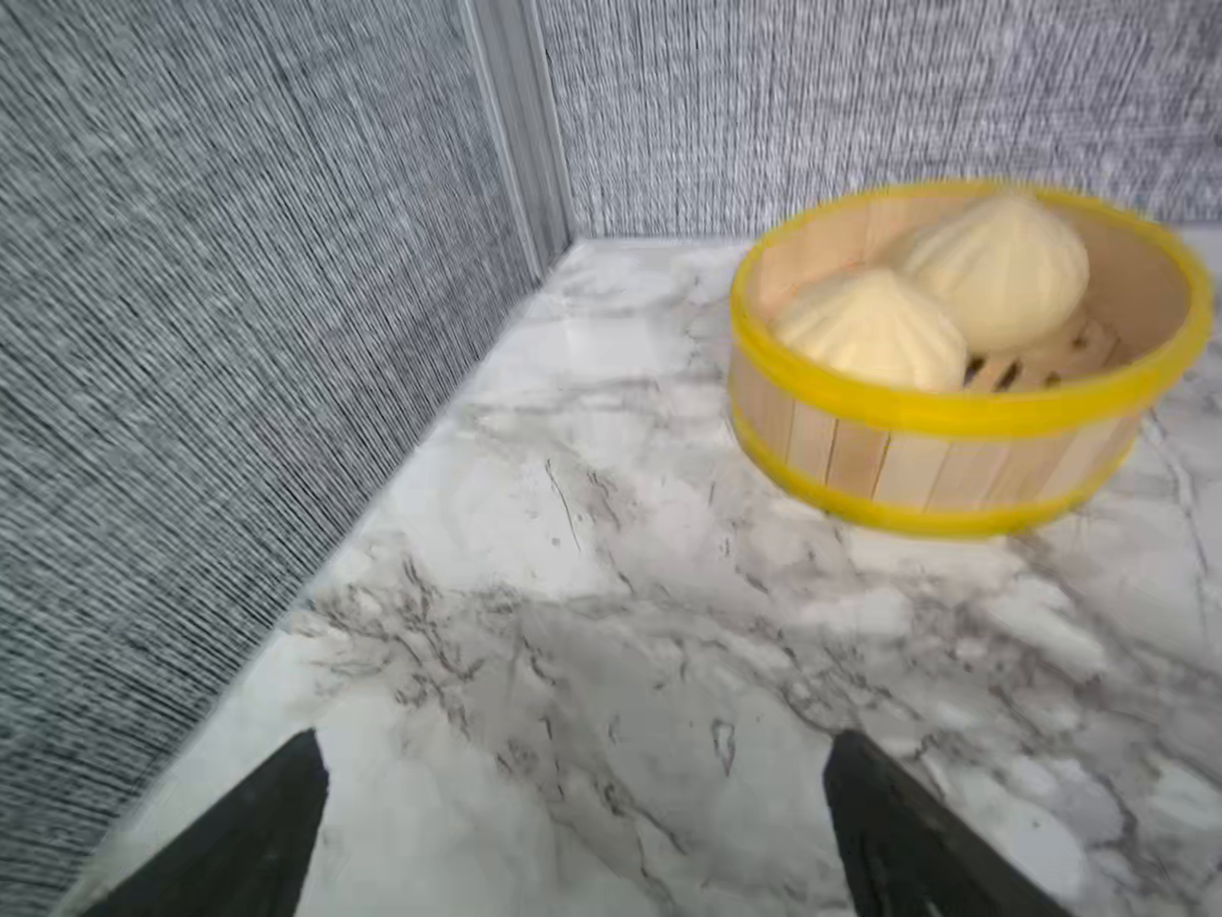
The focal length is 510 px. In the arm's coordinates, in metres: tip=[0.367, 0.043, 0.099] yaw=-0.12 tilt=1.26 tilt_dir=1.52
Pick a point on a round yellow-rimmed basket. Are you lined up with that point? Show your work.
Round yellow-rimmed basket: pixel (925, 469)
Spot straight below the gripper: (621, 860)
Error right in the picture ≈ 0.119 m
Error up in the picture ≈ 0.093 m
Picture right, in the arm's axes = (cos(yaw), sin(yaw)) = (cos(-0.12), sin(-0.12)) = (0.993, -0.120)
Picture up, in the arm's axes = (-sin(yaw), cos(yaw)) = (0.120, 0.993)
Move = error right × picture right + error up × picture up = 0.119 × (0.993, -0.120) + 0.093 × (0.120, 0.993) = (0.129, 0.078) m
Goal = tip + move = (0.367, 0.043) + (0.129, 0.078) = (0.496, 0.121) m
Length of the move = √(0.129² + 0.078²) = 0.151 m
Lined up (within 0.02 m)? 0.151 ≥ 0.02, so no
